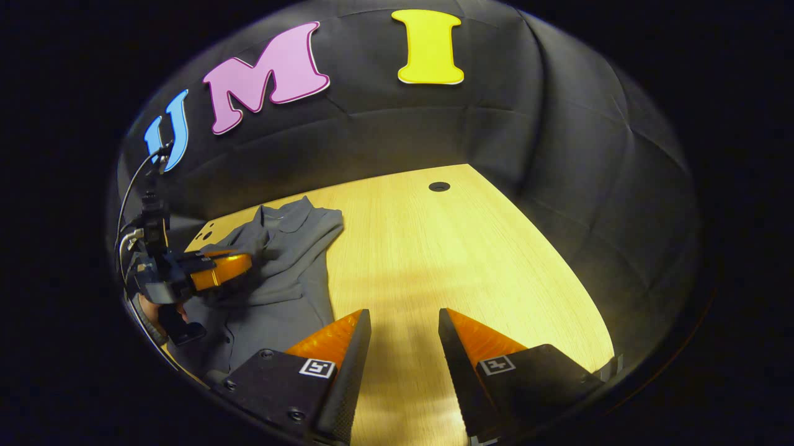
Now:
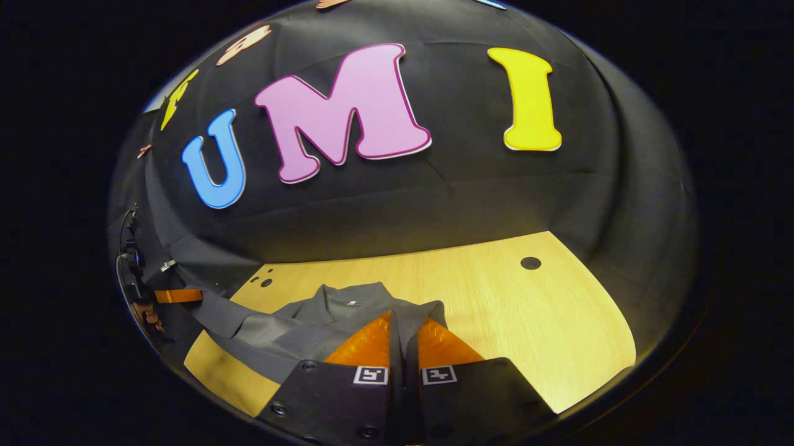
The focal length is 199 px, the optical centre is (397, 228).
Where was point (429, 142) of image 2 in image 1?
[328, 84]
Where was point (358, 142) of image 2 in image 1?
[272, 93]
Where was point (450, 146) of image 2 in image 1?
[349, 86]
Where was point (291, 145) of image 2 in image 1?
[223, 104]
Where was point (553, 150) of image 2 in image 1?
[453, 84]
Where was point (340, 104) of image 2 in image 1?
[262, 69]
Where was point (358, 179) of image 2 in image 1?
[272, 122]
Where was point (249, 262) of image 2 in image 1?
[196, 222]
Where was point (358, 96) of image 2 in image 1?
[276, 61]
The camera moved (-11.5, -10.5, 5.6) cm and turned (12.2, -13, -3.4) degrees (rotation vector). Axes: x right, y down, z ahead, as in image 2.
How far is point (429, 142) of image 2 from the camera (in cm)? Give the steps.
In image 1: (328, 84)
Lens distortion: too large to triangulate
Depth: about 35.5 cm
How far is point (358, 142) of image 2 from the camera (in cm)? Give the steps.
In image 1: (272, 93)
Lens distortion: too large to triangulate
Depth: about 35.8 cm
